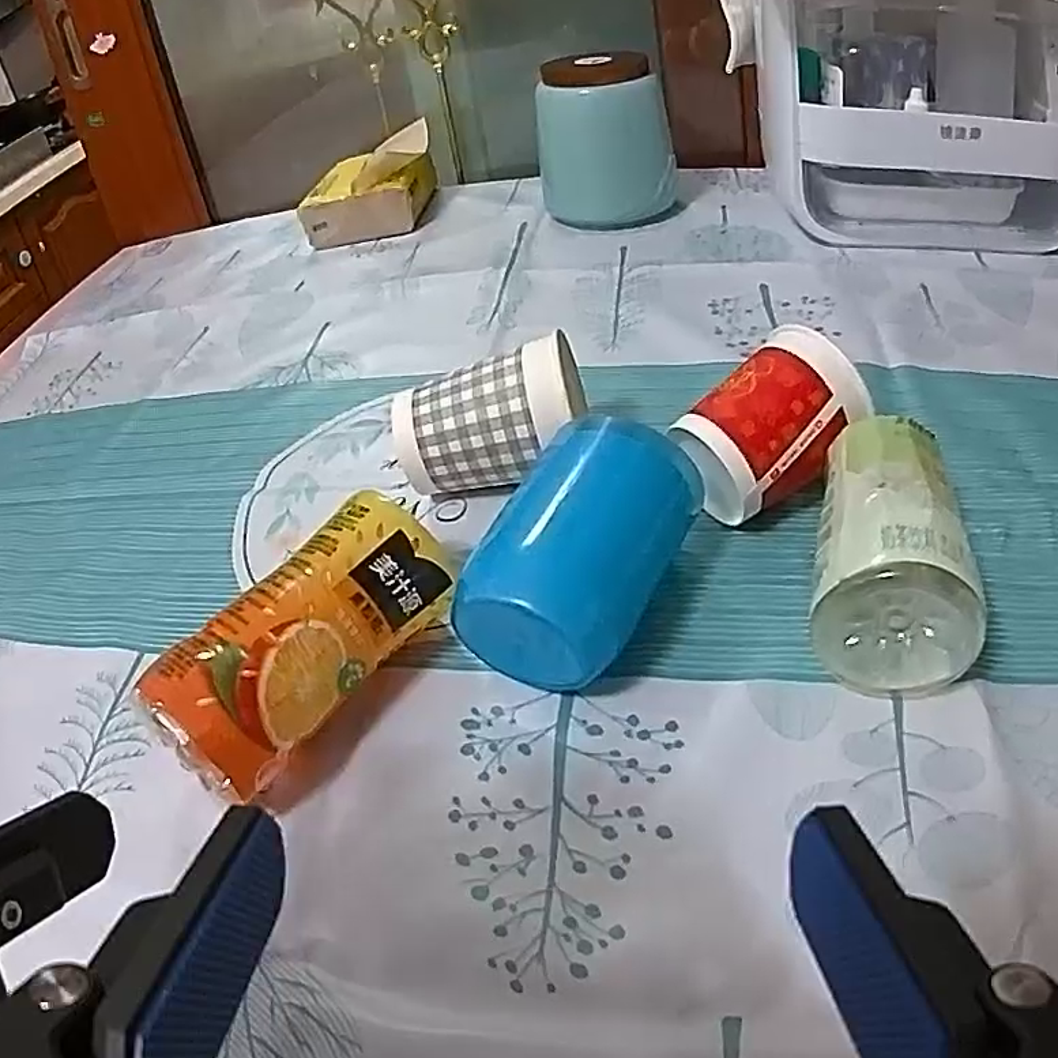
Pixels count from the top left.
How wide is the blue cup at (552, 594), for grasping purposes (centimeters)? Around 6.6 cm
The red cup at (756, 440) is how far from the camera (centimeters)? Around 33.7 cm
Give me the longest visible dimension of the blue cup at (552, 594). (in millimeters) Around 113 mm
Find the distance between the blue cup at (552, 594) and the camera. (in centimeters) Around 29.0 cm
